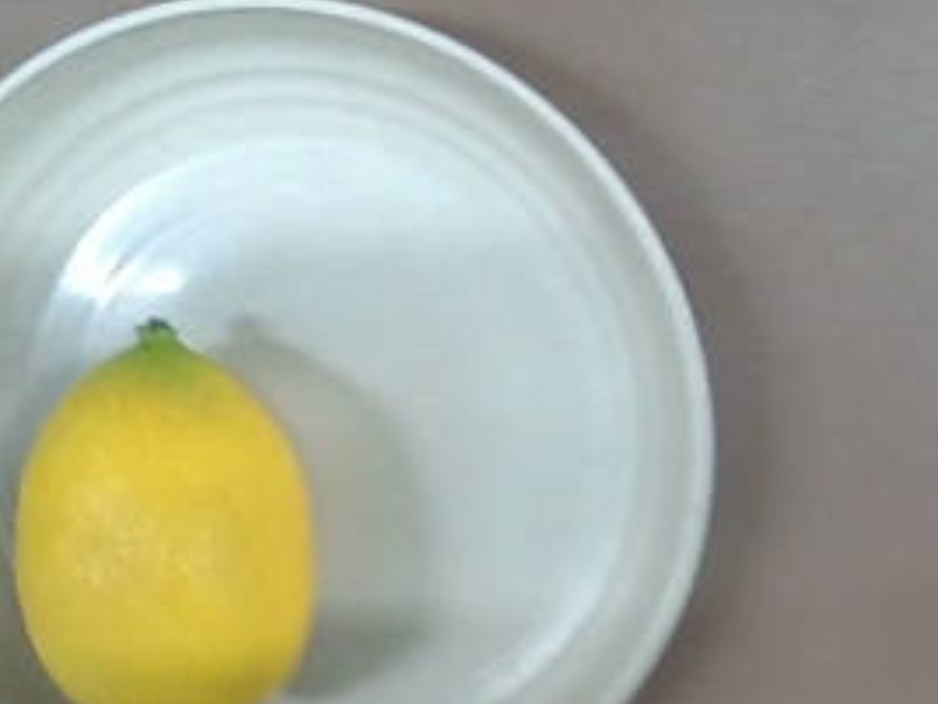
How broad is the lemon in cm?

7.4 centimeters

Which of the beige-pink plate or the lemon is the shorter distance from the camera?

the lemon

